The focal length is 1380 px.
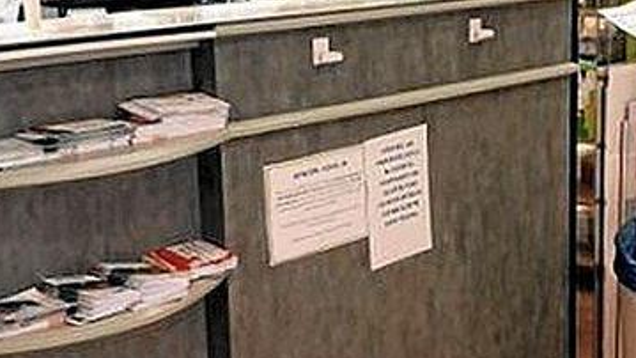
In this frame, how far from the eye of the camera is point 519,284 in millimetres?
3904

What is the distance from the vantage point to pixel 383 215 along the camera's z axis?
344cm

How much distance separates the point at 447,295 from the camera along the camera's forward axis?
3.66m

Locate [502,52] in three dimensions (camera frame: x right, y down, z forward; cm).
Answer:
(50, -34, 374)

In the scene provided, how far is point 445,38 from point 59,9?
3.19 feet

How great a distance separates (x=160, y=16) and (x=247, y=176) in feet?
1.32

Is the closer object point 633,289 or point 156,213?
point 156,213

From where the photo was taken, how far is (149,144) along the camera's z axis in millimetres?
2775

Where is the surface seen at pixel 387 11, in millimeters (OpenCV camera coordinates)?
(168, -404, 3343)

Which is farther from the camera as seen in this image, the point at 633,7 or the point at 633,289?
the point at 633,289

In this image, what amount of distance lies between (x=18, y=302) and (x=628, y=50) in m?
2.23

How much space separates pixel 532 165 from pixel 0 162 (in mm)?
1783

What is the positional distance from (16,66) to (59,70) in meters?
0.13

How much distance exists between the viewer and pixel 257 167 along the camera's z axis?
122 inches

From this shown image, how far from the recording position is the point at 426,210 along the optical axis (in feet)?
11.7

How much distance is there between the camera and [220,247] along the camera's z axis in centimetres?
306

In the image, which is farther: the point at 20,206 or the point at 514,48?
the point at 514,48

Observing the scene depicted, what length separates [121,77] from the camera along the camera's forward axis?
290 cm

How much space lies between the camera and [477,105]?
3.68m

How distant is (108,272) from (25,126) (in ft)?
1.16

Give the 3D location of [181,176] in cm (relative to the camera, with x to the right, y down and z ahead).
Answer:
(-30, -1, 304)
